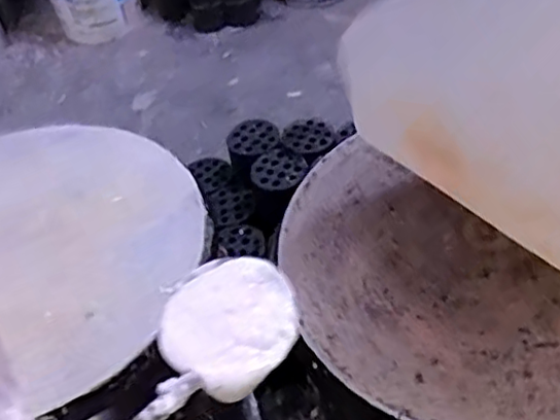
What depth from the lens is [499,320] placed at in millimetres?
557

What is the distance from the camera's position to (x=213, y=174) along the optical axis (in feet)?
4.50

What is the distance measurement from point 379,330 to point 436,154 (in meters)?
0.16

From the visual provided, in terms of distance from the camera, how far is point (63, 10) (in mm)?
2643

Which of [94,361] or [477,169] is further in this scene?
[94,361]

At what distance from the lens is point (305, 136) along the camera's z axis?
129.6cm

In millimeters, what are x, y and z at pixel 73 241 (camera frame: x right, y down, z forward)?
(-204, 31, 683)

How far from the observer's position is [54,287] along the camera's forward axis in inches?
25.73

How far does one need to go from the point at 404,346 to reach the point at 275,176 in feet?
2.29

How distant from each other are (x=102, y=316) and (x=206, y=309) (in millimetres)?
180

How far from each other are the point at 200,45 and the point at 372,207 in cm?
183.9

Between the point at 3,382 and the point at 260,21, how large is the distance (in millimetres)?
2417

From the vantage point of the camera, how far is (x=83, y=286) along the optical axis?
650 millimetres

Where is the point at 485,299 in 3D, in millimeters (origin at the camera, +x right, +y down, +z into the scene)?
(176, 76, 570)

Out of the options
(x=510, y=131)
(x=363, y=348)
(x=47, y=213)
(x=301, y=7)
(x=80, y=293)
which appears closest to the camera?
(x=510, y=131)

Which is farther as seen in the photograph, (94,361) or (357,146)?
(357,146)

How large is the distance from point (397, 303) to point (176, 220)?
0.842 feet

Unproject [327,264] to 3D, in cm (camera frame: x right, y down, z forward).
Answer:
(4.5, 5.0, 63.0)

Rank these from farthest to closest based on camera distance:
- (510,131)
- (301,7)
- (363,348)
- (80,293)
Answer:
(301,7)
(80,293)
(363,348)
(510,131)

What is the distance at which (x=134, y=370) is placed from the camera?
0.60 m

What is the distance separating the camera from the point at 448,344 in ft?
1.80

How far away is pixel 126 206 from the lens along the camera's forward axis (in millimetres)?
728

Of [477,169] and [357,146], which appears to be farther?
[357,146]
